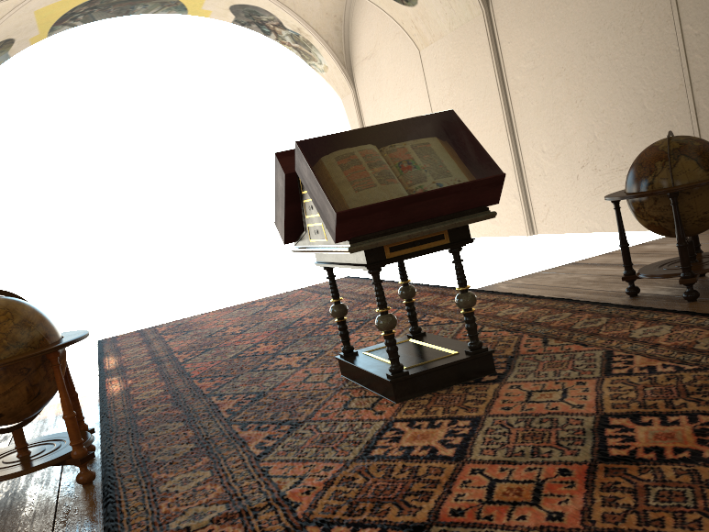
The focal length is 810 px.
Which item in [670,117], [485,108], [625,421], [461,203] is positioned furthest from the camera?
[485,108]

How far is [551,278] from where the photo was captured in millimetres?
9804

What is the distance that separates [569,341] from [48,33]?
61.7ft

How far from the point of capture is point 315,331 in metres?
9.60

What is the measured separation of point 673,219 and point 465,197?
2.47 meters

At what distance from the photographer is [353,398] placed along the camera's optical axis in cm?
611

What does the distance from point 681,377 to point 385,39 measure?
16.1 m

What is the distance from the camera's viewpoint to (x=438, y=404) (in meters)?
5.44

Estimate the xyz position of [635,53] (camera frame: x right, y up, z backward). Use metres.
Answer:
(3.94, 2.98, -11.56)

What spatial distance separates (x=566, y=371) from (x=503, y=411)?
833mm

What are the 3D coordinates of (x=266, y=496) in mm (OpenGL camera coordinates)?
(-481, -1259, -4403)

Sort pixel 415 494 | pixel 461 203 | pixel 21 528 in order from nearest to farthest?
1. pixel 415 494
2. pixel 21 528
3. pixel 461 203

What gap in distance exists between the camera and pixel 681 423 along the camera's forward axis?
4.15 meters

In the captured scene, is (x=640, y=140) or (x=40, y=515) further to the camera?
(x=640, y=140)

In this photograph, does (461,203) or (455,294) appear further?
(455,294)

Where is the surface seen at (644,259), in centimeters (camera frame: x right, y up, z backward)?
(343, 8, -970)

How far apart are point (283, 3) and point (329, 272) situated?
15.4 meters

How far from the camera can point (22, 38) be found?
797 inches

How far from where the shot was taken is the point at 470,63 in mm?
15889

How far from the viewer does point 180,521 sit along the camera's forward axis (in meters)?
4.31

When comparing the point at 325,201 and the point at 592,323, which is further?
the point at 592,323

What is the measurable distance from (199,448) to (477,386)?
6.56 ft

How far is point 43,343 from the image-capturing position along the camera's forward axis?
5474 mm
